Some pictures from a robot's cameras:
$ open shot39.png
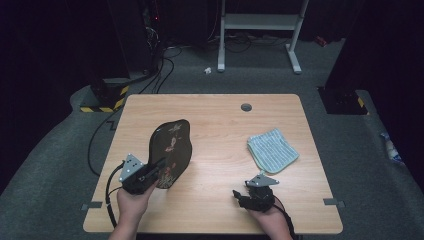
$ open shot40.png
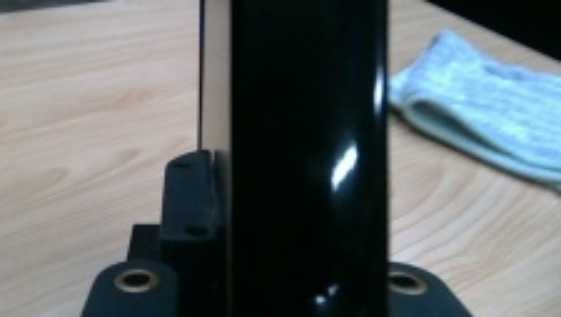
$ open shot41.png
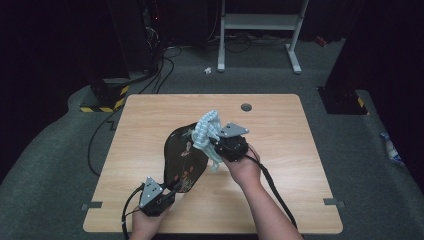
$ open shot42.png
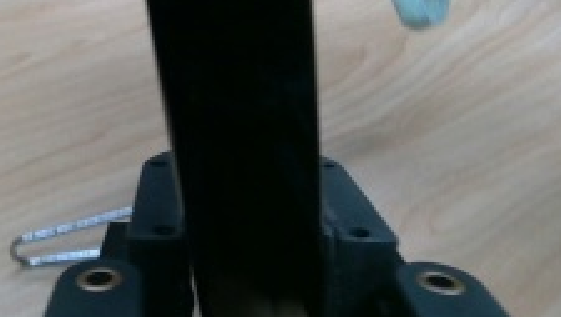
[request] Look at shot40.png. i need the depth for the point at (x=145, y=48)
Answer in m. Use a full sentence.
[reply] Relative to the camera, the point at (x=145, y=48) sits at a depth of 0.448 m.
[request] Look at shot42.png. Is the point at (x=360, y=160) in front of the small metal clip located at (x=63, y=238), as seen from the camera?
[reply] No
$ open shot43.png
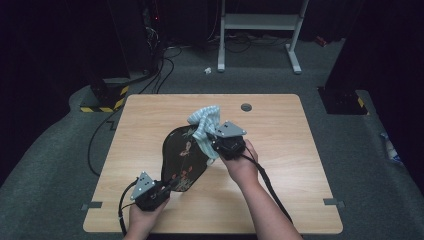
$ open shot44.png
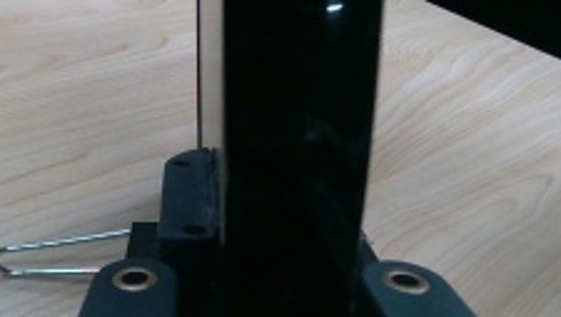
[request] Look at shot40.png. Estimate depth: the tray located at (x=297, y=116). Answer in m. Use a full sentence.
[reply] The range from the camera to the tray located at (x=297, y=116) is 0.060 m.
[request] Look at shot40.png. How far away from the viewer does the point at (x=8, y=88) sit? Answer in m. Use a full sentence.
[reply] The camera sees the point at (x=8, y=88) at a depth of 0.358 m.
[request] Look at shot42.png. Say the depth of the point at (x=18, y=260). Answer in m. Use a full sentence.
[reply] From the lens, the point at (x=18, y=260) is about 0.181 m away.
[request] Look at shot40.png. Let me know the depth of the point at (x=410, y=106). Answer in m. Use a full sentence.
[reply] The distance from the camera to the point at (x=410, y=106) is 0.410 m.
